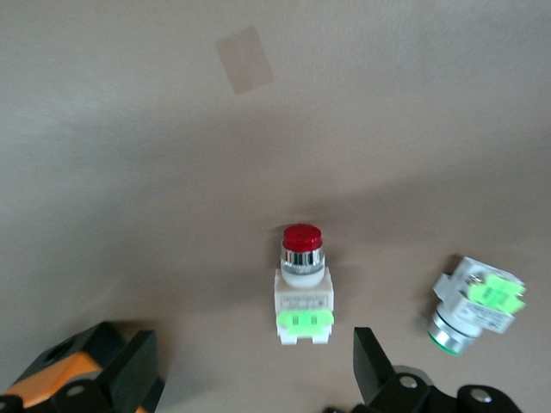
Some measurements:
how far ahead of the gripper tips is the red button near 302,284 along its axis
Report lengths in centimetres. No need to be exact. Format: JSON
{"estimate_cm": 4}
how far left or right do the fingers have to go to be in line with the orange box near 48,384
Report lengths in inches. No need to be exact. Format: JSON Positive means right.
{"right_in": -5}
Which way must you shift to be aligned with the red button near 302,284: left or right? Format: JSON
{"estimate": "right"}
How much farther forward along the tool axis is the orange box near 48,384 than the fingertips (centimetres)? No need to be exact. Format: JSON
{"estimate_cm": 3}
